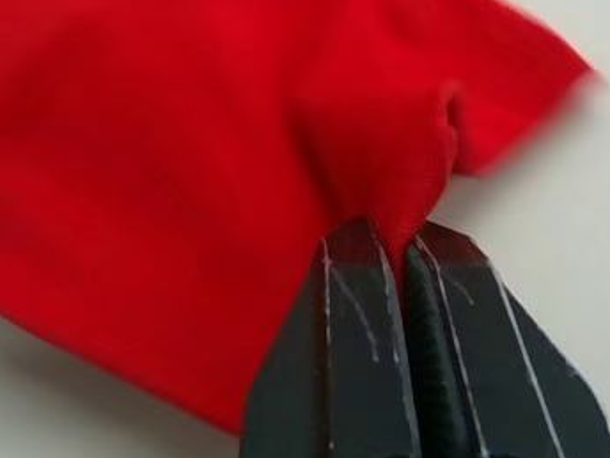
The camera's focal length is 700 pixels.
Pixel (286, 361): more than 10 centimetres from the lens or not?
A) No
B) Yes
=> A
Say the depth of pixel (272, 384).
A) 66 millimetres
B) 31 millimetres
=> A
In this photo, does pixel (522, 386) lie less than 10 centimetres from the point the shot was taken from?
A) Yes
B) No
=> A
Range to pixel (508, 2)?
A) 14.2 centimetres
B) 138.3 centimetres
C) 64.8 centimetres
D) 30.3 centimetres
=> A
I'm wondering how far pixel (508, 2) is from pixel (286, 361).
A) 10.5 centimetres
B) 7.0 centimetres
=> A
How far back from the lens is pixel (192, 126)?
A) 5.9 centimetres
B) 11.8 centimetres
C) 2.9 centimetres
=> B
